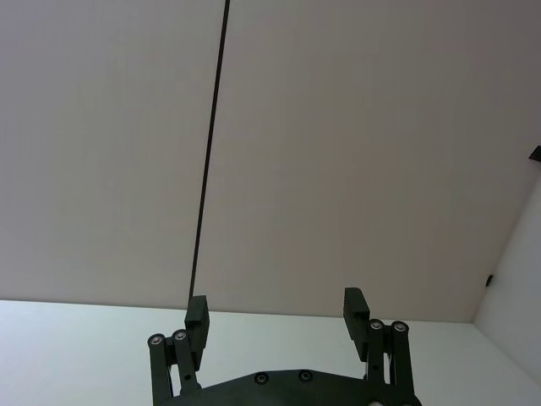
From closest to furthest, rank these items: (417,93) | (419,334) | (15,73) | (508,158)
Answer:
(15,73) < (417,93) < (508,158) < (419,334)

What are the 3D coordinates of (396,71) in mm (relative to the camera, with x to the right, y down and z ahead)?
(130, -134, 336)

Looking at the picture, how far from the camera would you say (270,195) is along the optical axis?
1.209 ft

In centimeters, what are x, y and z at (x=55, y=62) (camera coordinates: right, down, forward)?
(-19.2, -12.7, 29.7)

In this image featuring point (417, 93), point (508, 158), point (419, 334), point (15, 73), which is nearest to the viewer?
point (15, 73)

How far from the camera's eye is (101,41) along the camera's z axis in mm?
296

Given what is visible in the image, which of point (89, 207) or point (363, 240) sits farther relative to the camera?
point (363, 240)

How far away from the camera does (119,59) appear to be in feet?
0.993

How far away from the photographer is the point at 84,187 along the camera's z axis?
1.115 feet

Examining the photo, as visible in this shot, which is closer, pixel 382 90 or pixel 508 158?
pixel 382 90

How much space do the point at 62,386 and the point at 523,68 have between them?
0.543 metres

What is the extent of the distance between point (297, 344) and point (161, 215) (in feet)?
0.701

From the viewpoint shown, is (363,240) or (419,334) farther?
(419,334)

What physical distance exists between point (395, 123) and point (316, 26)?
12.8 cm

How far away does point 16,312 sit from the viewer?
35.3 cm

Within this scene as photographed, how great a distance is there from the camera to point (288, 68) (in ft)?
1.060

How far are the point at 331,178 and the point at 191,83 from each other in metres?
0.176

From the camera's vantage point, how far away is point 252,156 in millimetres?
350

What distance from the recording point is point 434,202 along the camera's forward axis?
1.298 feet

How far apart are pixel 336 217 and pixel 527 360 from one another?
293mm

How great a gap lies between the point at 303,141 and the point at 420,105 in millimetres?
131

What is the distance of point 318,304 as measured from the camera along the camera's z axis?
43.0cm

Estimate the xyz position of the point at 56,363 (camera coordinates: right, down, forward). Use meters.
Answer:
(-0.196, 0.148, 0.305)
